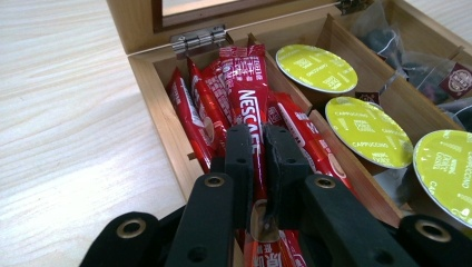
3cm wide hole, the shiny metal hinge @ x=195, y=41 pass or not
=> Yep
